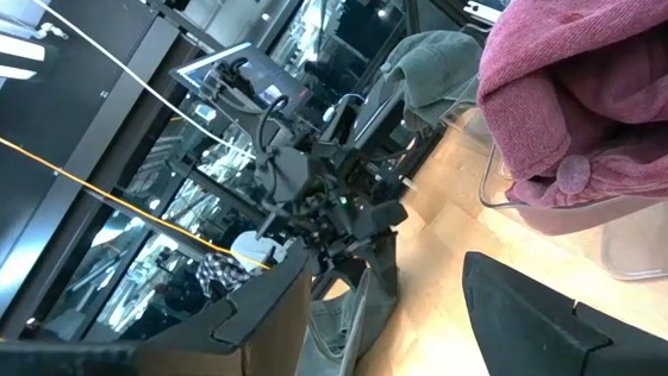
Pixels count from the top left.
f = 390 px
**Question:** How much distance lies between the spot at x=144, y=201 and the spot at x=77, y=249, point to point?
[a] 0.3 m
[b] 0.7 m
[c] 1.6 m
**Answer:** b

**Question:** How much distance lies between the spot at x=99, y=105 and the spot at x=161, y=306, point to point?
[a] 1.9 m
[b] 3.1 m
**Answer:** a

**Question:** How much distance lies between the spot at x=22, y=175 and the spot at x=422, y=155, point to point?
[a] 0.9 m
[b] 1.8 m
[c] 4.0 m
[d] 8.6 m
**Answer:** c

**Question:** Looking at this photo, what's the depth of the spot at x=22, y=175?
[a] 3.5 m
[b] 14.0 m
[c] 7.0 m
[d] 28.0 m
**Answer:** a

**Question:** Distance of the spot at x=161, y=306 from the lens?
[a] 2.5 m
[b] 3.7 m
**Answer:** b

